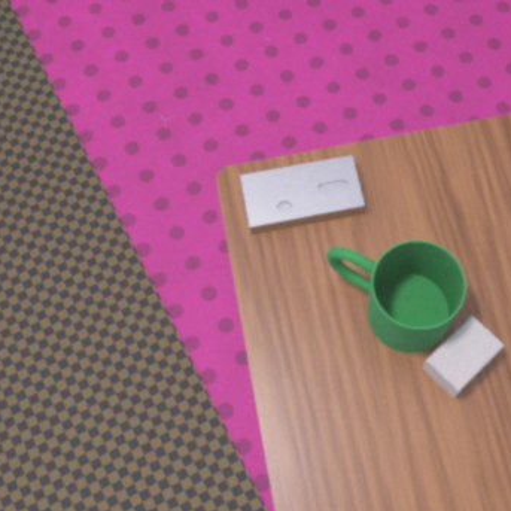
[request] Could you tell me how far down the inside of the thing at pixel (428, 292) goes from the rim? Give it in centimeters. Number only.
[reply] 6.6
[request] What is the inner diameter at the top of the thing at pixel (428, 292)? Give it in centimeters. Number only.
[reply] 6.7
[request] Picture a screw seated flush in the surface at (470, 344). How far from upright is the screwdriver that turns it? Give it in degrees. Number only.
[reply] 0
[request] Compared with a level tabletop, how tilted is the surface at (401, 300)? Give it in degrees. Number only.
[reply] 0
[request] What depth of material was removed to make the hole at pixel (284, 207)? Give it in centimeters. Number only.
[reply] 0.5
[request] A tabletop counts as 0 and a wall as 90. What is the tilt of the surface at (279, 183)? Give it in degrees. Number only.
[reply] 0
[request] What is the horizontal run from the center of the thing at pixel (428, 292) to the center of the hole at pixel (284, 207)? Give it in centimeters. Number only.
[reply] 13.6
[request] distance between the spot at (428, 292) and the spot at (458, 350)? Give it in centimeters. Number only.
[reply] 6.2
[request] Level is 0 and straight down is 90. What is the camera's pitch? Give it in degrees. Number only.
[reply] 68
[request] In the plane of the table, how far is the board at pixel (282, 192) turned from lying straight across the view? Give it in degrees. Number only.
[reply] 10
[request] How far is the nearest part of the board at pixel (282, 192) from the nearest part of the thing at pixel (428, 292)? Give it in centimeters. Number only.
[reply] 4.8
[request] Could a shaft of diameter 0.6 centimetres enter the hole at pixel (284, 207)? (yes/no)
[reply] yes
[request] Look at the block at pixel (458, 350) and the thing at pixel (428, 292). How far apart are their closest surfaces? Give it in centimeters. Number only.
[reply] 0.5
